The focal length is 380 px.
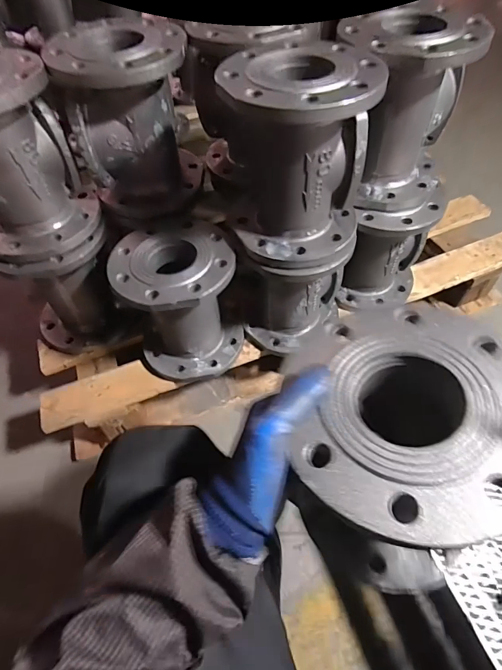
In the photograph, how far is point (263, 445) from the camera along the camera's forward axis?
26.5 centimetres

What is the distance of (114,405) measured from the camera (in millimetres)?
703

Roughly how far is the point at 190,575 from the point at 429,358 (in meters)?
0.234

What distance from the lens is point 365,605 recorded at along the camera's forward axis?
644mm

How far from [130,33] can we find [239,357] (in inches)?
20.66

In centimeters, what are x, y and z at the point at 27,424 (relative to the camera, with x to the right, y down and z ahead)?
(-50.6, 20.2, 86.6)

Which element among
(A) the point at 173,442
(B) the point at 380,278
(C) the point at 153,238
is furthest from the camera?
(B) the point at 380,278

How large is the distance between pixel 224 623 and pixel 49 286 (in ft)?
1.982

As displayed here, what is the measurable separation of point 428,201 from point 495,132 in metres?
1.284

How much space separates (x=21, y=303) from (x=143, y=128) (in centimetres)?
59.3

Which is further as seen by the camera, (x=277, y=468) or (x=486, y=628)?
(x=486, y=628)

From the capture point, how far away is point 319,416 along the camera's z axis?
28.6 centimetres

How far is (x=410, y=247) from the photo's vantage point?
0.736 meters

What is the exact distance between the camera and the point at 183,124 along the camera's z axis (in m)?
1.292

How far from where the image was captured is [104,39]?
1.767 ft

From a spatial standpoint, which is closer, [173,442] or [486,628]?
[173,442]

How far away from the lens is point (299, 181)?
1.620 feet

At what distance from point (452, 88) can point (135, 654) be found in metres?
0.759

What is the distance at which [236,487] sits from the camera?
267 mm

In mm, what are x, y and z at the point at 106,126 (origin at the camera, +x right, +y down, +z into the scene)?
(-208, -299, 550)

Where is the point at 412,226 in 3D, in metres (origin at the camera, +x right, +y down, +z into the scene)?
(0.266, -0.178, 0.632)

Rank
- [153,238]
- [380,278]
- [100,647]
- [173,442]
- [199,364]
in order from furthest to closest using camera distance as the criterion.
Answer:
[380,278]
[199,364]
[153,238]
[173,442]
[100,647]
